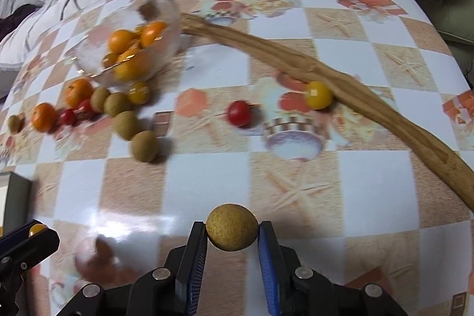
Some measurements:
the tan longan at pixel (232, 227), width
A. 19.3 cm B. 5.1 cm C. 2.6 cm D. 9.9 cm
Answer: C
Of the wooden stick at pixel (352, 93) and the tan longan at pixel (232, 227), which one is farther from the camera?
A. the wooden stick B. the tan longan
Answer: A
